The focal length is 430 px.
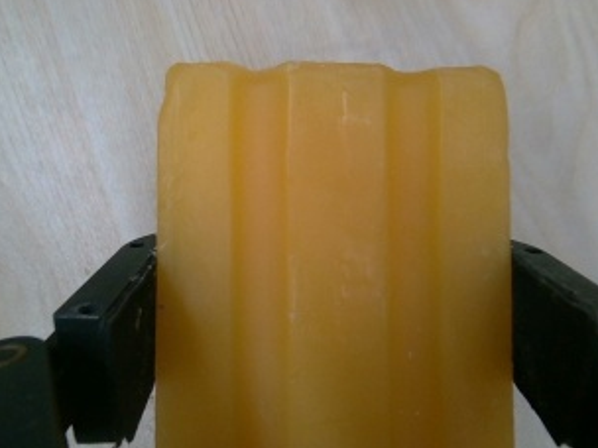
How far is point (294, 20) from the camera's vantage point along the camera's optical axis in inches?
5.17

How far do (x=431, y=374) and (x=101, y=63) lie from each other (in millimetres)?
121

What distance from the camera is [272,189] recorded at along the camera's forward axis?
77 mm

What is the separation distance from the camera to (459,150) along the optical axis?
80 millimetres

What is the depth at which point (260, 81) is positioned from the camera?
0.256 ft

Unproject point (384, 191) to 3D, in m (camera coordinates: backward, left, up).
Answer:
(-0.078, -0.015, 0.006)

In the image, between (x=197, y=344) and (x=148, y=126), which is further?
(x=148, y=126)

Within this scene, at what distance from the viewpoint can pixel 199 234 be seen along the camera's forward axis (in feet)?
0.256

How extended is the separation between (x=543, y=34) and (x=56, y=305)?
0.555 ft

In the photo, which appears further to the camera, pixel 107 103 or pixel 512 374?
pixel 107 103

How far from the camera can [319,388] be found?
7.7cm

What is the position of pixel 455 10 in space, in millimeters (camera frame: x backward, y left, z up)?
(-137, -49, 68)

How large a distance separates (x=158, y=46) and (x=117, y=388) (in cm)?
10.1

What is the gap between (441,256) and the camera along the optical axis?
0.263 feet

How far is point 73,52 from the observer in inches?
4.85

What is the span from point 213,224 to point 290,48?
7.6 centimetres

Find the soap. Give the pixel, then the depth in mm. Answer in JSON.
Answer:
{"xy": [337, 264], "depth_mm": 76}
